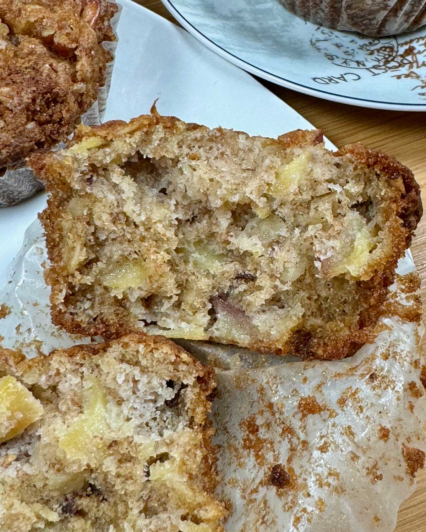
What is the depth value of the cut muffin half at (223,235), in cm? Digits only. 15.3
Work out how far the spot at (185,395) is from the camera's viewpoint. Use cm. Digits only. 14.7
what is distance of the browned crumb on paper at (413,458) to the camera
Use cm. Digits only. 15.1
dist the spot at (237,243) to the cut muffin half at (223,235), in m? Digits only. 0.003
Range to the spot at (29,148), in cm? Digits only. 16.8
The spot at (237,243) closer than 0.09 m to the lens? No
